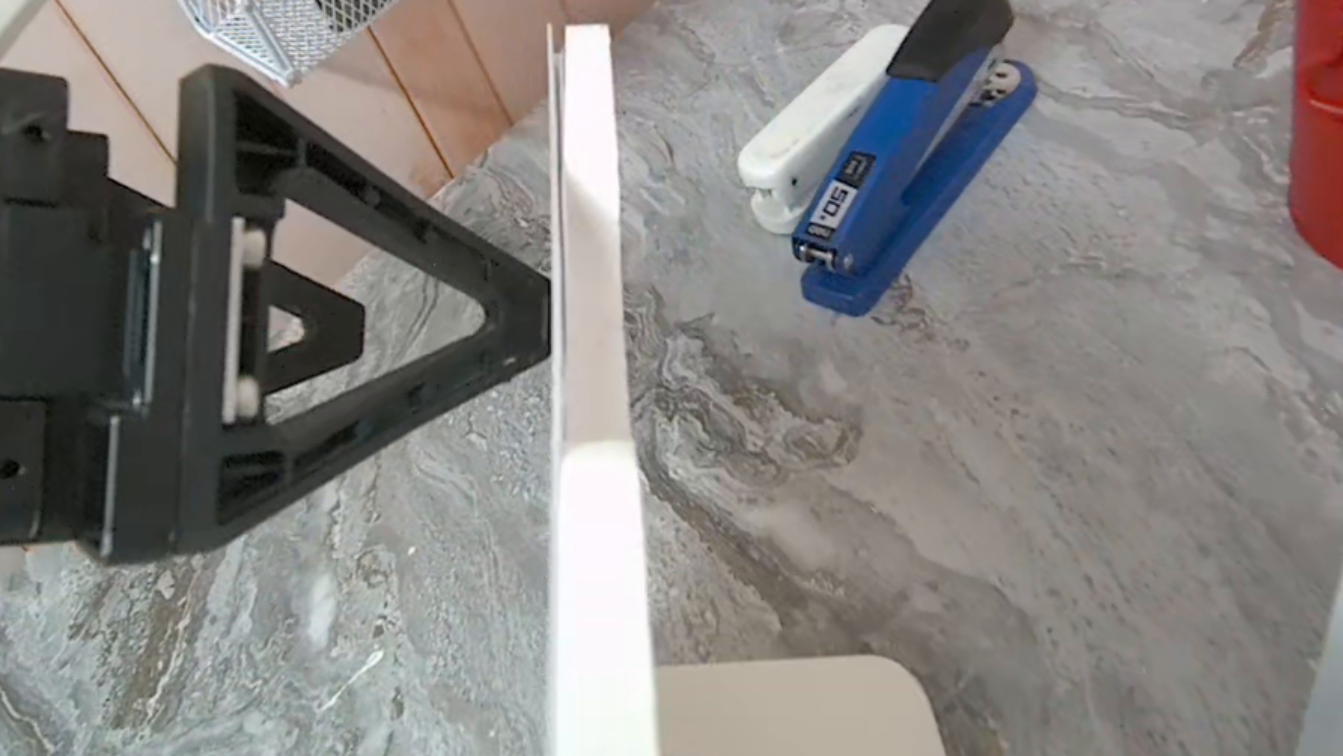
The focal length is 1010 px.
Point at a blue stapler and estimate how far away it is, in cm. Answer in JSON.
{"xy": [947, 103], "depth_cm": 42.9}
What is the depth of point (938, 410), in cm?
36.6
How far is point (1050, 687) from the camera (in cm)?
28.5
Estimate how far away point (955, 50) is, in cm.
42.5
